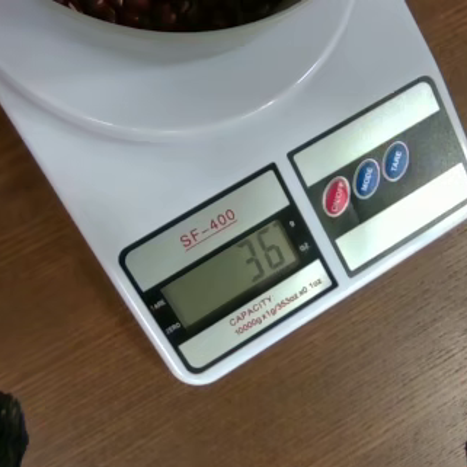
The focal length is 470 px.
Seen from my wrist camera, is the scale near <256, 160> above or below my line, and how far? Report lengths in cm. Answer: up: 2.9 cm
How far forward must the end effector still travel before its fingertips draw even with the scale? Report lengths in cm. Answer: 10.4 cm
Sideways adjustment for the display near <246, 266>? Report lengths in cm. Answer: left: 0.3 cm
Determine the axial distance between the fingertips and the display near <246, 266>. Report lengths in cm. Answer: 9.1 cm
Where does the scale sit laterally compared with the fingertips? Report lengths in cm. Answer: right: 0.1 cm
